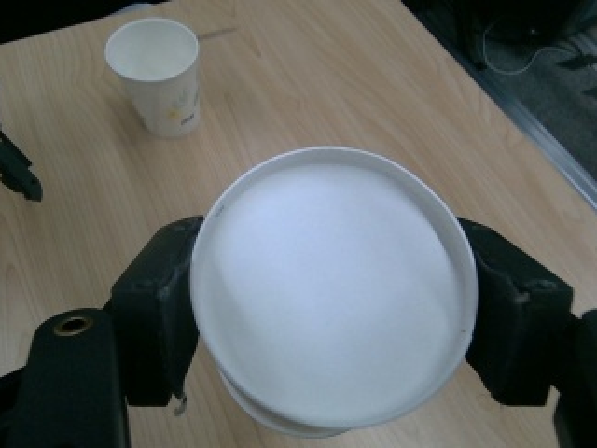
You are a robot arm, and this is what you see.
The distance separating the single upright cup located at [155, 77] and the surface at [446, 19] is roughly 1.485 metres.
The single upright cup located at [155, 77] lies at roughly 0.335 metres from the camera.
The Euclidean distance from the surface at [239, 286] to the surface at [288, 70] measures 0.388 metres.
